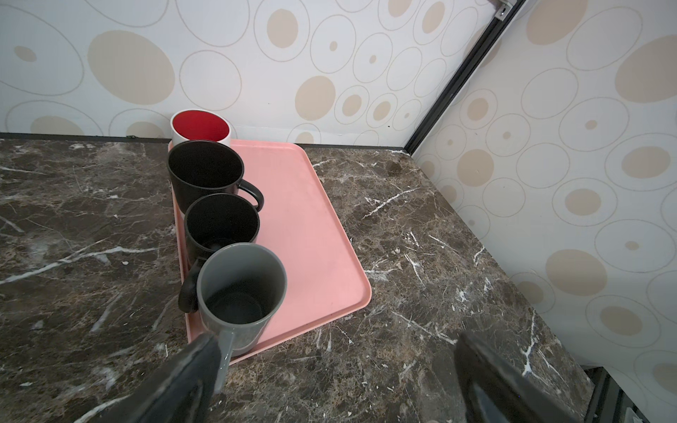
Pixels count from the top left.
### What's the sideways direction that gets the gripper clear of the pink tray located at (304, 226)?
right

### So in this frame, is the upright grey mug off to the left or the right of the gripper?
left

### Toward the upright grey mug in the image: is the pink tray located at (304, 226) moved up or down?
down

